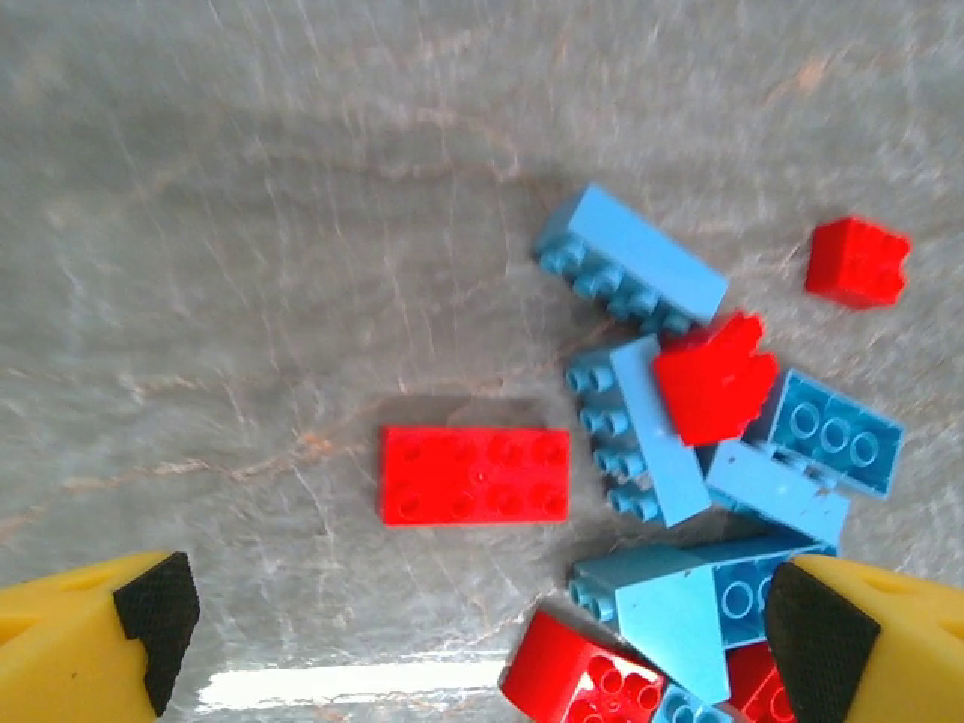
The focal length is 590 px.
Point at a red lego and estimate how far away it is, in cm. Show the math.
Location: (467, 475)
Opposite edges: (383, 476), (568, 476)
Apparent span = 568 - 383 = 185 px
Actual span ≈ 6.4 cm
Depth = focal length · actual span / apparent span = 590 · 6.4 / 185 = 20.4 cm
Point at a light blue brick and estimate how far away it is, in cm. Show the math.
Location: (621, 262)
Opposite edges: (553, 214), (703, 323)
Apparent span = √((703 - 553)² + (323 - 214)²) = 185 px
Actual span ≈ 6.6 cm
Depth = focal length · actual span / apparent span = 590 · 6.6 / 185 = 21.0 cm
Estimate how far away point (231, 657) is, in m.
0.189
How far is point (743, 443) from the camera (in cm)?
23.2
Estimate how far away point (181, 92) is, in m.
0.194
